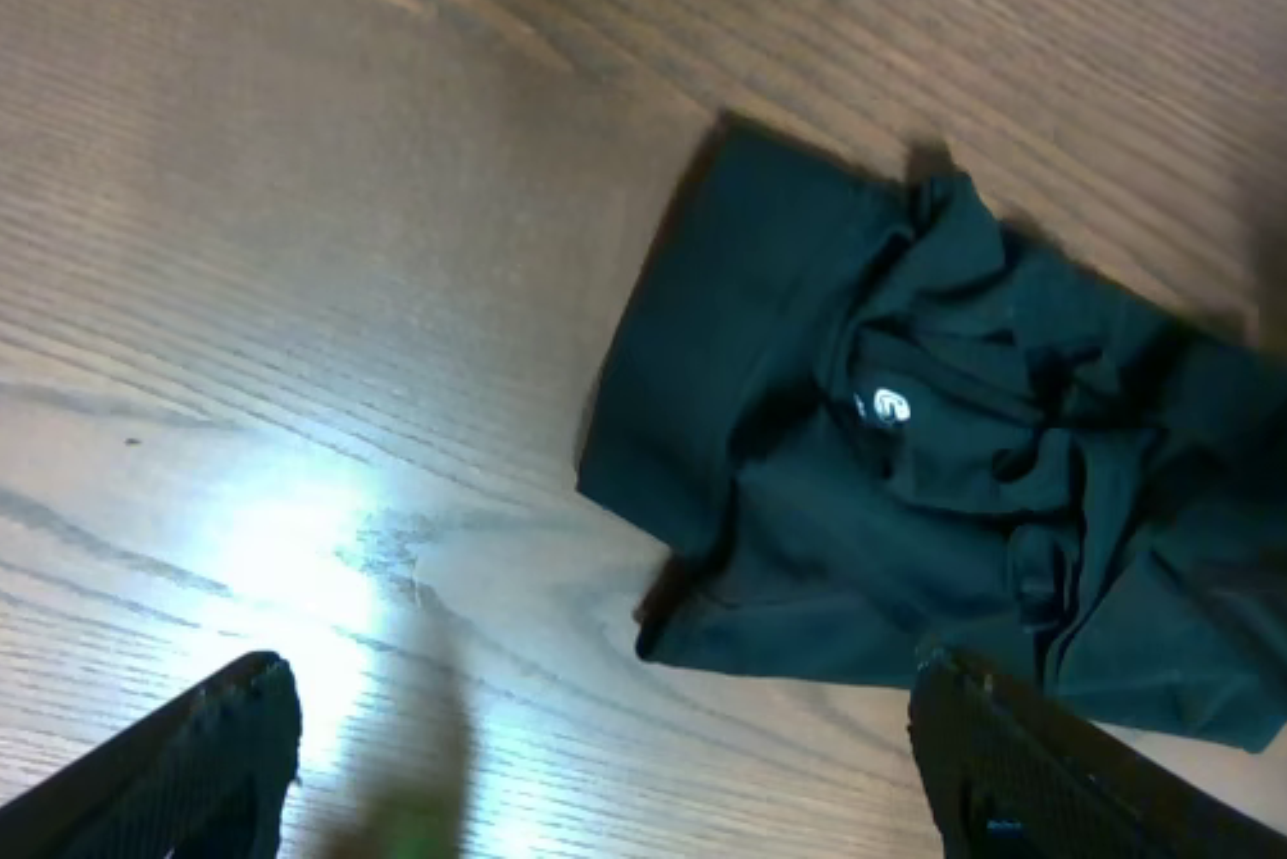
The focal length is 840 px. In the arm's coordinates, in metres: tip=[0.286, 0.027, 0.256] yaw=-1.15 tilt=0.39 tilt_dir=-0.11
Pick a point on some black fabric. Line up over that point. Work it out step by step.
Black fabric: pixel (1111, 452)
Spot straight below the gripper: (480, 400)
Gap right in the image ≈ 0.284 m
Gap up in the image ≈ -0.025 m
Image right, in the arm's axes = (cos(yaw), sin(yaw)) = (cos(-1.15), sin(-1.15)) = (0.408, -0.913)
Image up, in the arm's axes = (-sin(yaw), cos(yaw)) = (0.913, 0.408)
Move = gap right × image right + gap up × image up = 0.284 × (0.408, -0.913) + (-0.025) × (0.913, 0.408) = (0.093, -0.269) m
Target = tip + move = (0.286, 0.027) + (0.093, -0.269) = (0.379, -0.242) m
Length of the move = √(0.093² + (-0.269)²) = 0.285 m
Lined up already (within 0.02 m)? 0.285 ≥ 0.02, so no
